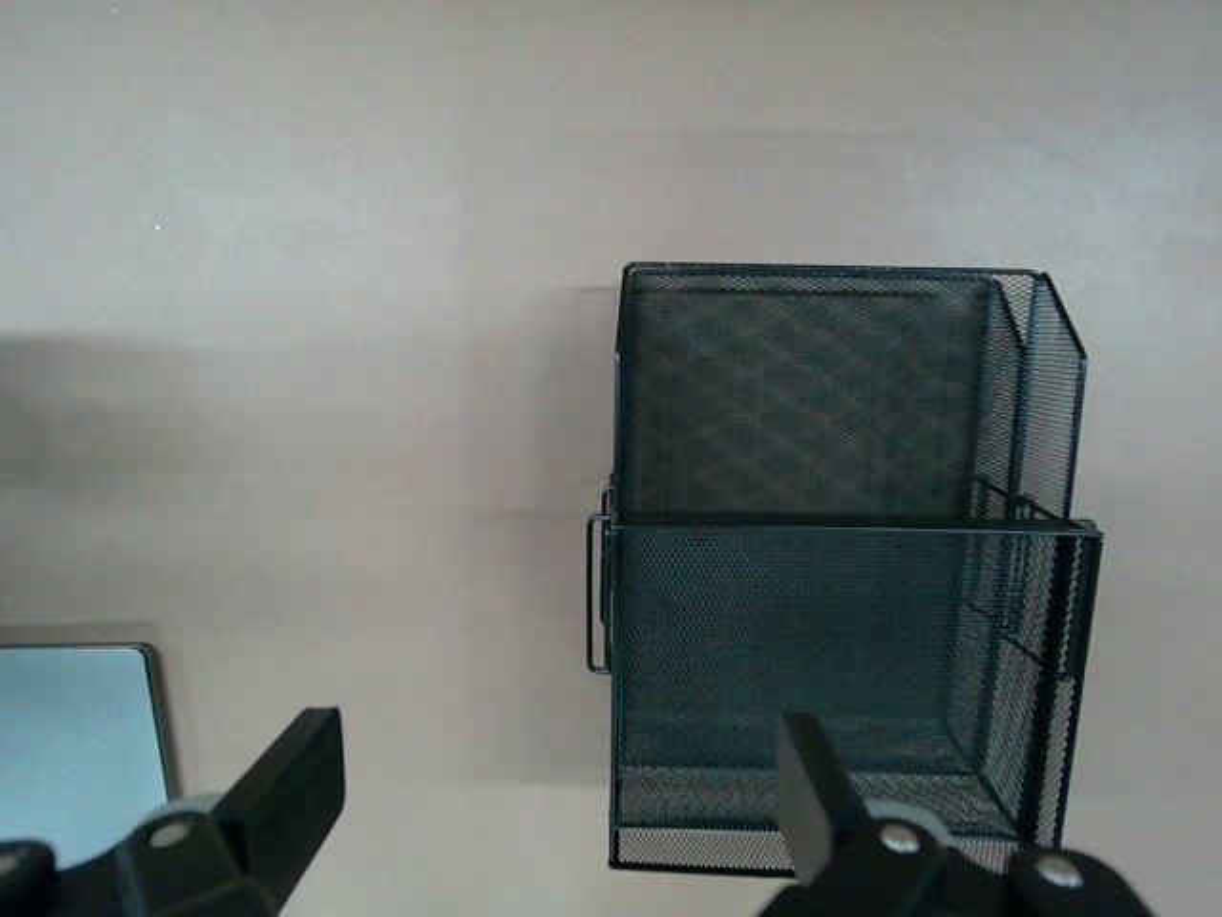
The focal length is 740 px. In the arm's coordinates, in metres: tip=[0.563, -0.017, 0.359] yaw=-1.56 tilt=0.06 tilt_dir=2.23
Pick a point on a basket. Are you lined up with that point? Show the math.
Basket: pixel (837, 610)
Where the gripper would land: (610, 511)
Gap right in the image ≈ 0.156 m
Gap up in the image ≈ -0.106 m
Image right, in the arm's axes = (cos(yaw), sin(yaw)) = (cos(-1.56), sin(-1.56)) = (0.011, -1.000)
Image up, in the arm's axes = (-sin(yaw), cos(yaw)) = (1.000, 0.011)
Move = gap right × image right + gap up × image up = 0.156 × (0.011, -1.000) + (-0.106) × (1.000, 0.011) = (-0.104, -0.157) m
New position = tip + move = (0.563, -0.017) + (-0.104, -0.157) = (0.459, -0.174) m
Distance to move = √((-0.104)² + (-0.157)²) = 0.188 m
Lined up (within 0.02 m)? 0.188 ≥ 0.02, so no
